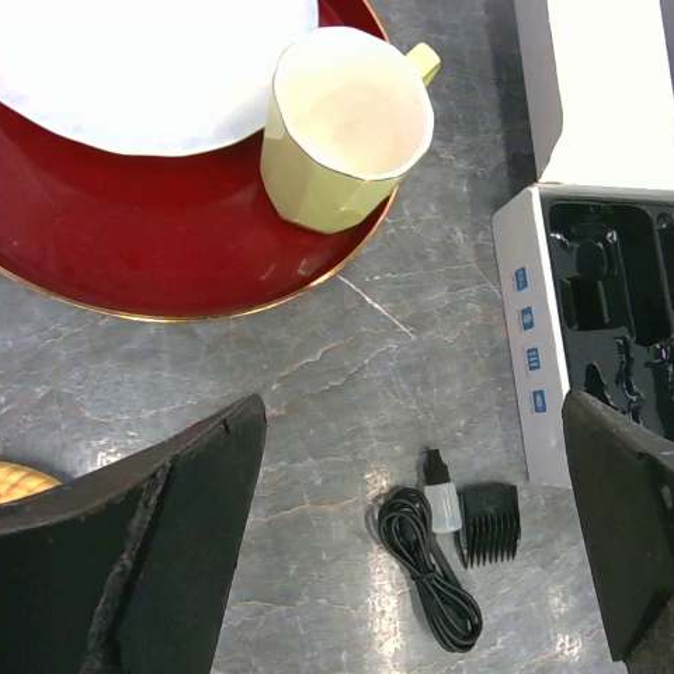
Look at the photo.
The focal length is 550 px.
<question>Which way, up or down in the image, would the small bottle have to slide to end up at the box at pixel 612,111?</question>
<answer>up</answer>
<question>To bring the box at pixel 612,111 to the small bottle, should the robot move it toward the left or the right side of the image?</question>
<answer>left</answer>
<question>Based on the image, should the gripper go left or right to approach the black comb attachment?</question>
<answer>right</answer>
